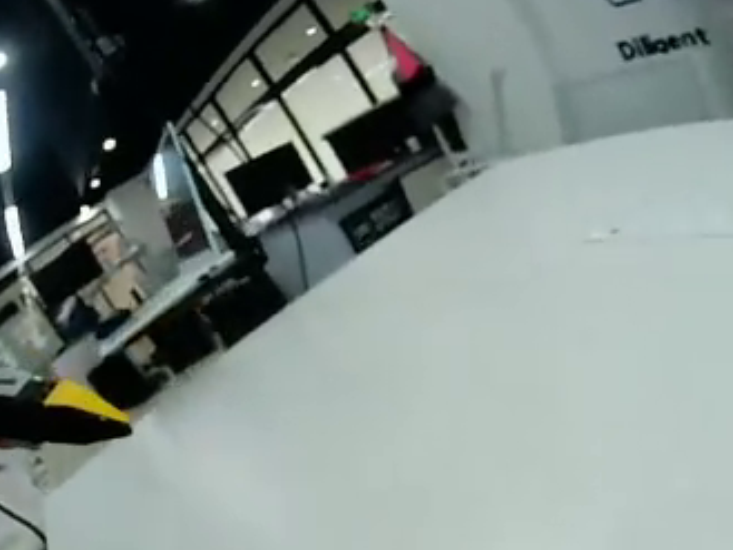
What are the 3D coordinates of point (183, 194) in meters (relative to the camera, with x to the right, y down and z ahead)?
(-0.306, -0.149, 0.765)

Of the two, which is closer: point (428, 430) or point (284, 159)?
point (428, 430)

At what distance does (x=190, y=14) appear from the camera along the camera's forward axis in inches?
117.10

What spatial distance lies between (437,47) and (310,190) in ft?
3.767

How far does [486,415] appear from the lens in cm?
27.5

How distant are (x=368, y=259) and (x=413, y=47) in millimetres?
1998

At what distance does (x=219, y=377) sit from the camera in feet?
1.864

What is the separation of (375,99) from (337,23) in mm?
667

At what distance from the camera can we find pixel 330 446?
31.3cm

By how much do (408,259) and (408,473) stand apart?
1.466 ft

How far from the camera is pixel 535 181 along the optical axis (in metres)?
0.791

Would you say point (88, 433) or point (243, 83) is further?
point (243, 83)

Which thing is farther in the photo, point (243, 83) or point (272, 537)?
point (243, 83)

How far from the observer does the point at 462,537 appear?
0.634 ft

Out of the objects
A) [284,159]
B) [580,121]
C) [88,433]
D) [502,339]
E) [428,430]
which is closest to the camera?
[88,433]

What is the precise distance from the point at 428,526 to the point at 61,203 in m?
5.108

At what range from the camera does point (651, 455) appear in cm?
18.6

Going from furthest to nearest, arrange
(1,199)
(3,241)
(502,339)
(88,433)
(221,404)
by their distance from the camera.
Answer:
1. (3,241)
2. (1,199)
3. (221,404)
4. (502,339)
5. (88,433)

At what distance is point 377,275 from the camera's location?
0.676 m

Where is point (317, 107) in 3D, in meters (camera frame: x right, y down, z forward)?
(-0.360, -1.420, 3.787)

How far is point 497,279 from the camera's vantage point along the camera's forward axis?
46.9 cm

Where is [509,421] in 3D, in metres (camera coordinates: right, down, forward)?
(0.086, 0.082, 0.259)

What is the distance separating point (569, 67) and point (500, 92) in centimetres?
38.0
